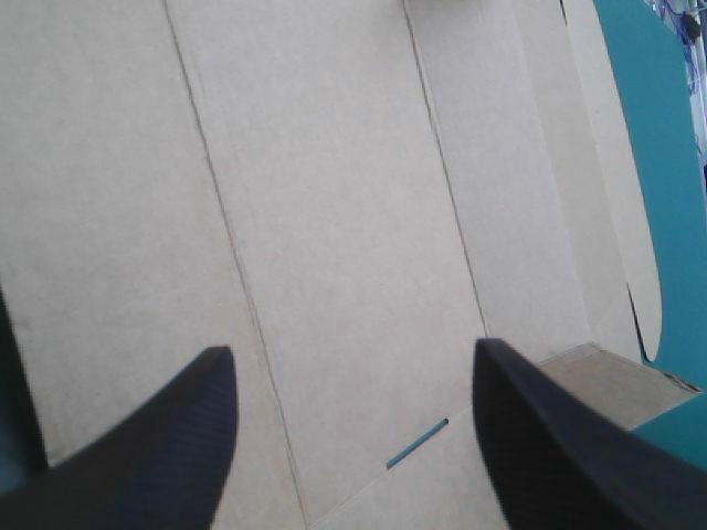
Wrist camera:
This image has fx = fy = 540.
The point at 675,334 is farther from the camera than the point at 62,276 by 44.3 cm.
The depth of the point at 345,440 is 28.6 cm.
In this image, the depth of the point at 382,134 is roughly 34.0 cm.
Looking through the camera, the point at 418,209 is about 35.4 cm away.
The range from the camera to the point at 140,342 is 22.0 cm.
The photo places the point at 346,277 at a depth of 30.2 cm.
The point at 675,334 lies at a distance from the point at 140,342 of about 63.6 cm.
